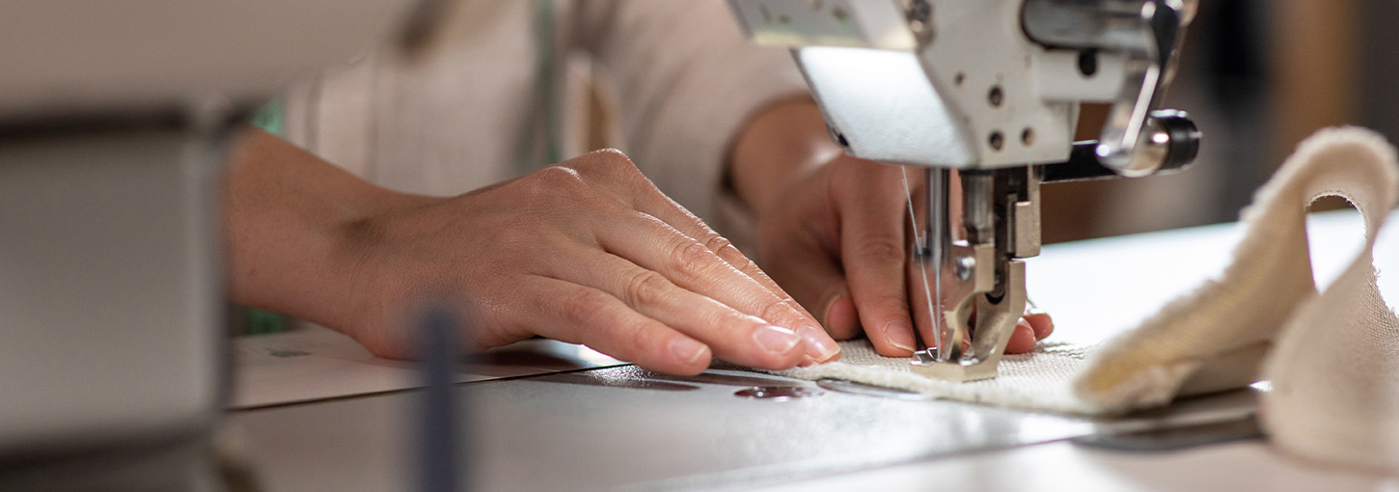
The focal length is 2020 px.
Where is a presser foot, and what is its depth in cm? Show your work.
Location: (979, 336)
Opposite edges: (935, 377), (1025, 264)
Apparent size = √((1025 − 935)² + (377 − 264)²) = 144 px
Real size ≈ 3.6 cm
Distance from the camera = focal length × real size ÷ apparent size = 2020 × 3.6 ÷ 144 = 50.5 cm
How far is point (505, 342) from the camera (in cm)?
56.8
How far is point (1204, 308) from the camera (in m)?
0.461
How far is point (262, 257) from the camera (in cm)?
61.1
